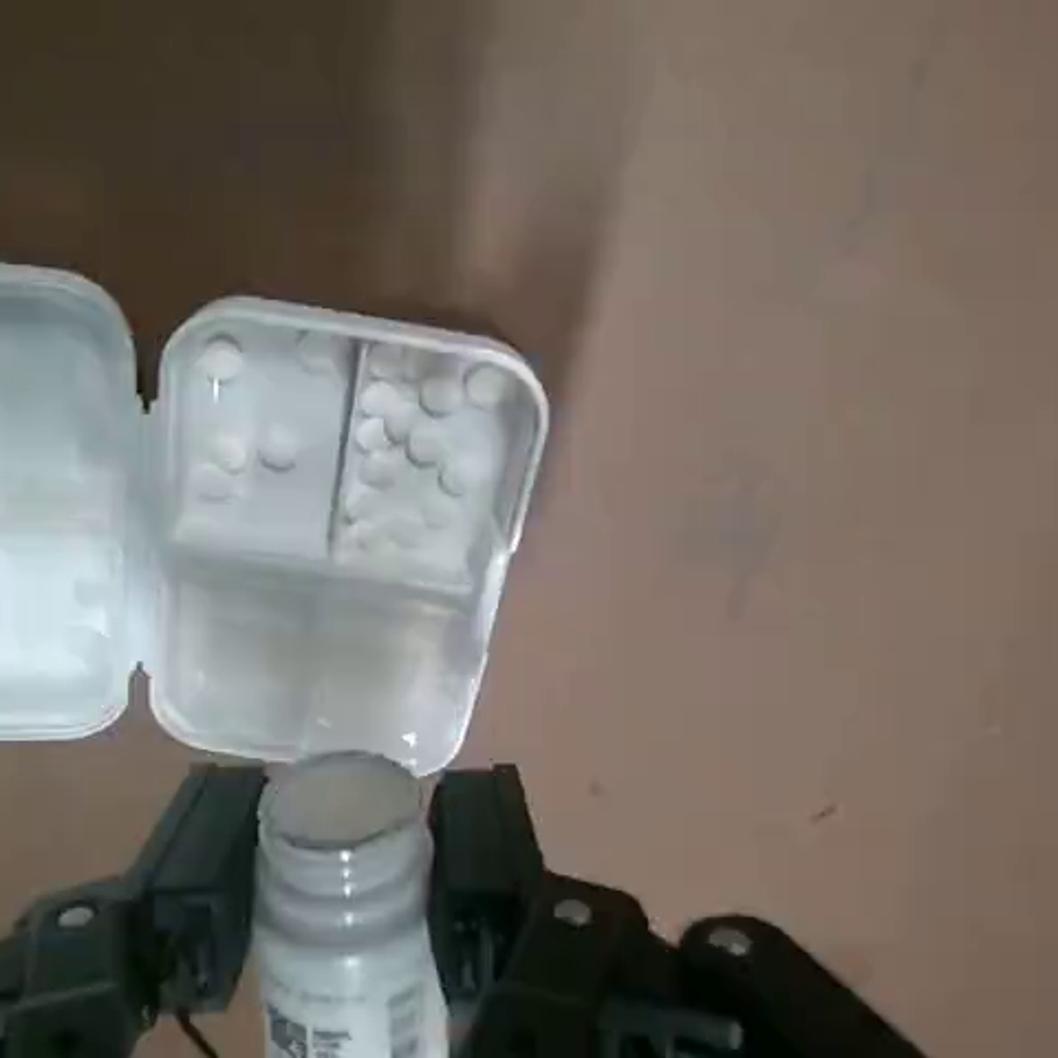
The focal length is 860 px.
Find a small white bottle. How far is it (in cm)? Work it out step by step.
Pixel: (349, 981)
Opposite edges: (256, 916), (423, 902)
Apparent span = √((423 − 256)² + (916 − 902)²) = 168 px
Physical span ≈ 2.4 cm
Depth = focal length × physical span / apparent span = 860 × 2.4 / 168 = 12.3 cm
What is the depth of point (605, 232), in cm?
16.8
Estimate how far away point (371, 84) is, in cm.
15.1
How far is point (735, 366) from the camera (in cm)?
18.6
